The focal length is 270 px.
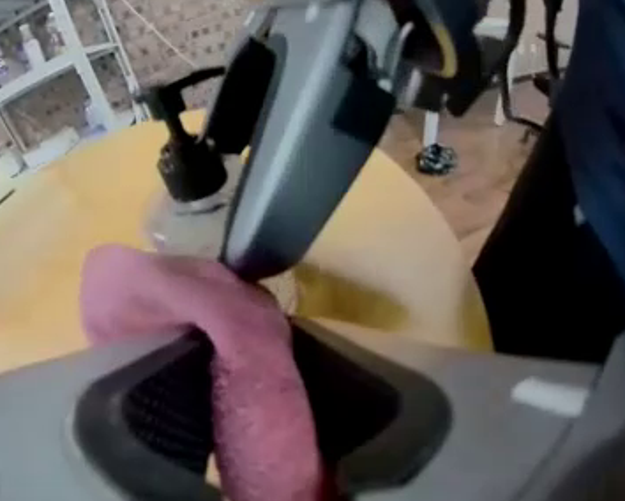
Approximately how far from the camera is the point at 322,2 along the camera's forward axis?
0.06 meters

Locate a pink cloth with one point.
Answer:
(244, 404)

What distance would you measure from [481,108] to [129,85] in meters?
2.49

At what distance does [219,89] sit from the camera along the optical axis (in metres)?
0.12

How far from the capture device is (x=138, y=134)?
1.601 ft

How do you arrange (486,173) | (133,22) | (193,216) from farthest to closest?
(486,173), (133,22), (193,216)

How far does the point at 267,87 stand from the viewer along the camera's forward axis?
0.13 meters

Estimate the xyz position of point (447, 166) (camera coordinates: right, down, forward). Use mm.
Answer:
(749, -421, 1386)

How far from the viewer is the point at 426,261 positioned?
0.725 feet

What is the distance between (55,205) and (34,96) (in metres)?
1.56

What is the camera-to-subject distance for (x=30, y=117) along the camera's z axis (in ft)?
2.92

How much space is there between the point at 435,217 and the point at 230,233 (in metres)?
0.21

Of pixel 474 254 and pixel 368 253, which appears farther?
pixel 474 254

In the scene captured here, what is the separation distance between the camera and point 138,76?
1.05 metres

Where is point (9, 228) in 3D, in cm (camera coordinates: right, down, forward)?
(-36.9, -0.3, 20.1)

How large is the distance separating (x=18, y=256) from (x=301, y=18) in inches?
15.81

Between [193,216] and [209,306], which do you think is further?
[193,216]

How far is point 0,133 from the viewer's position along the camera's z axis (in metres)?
0.84
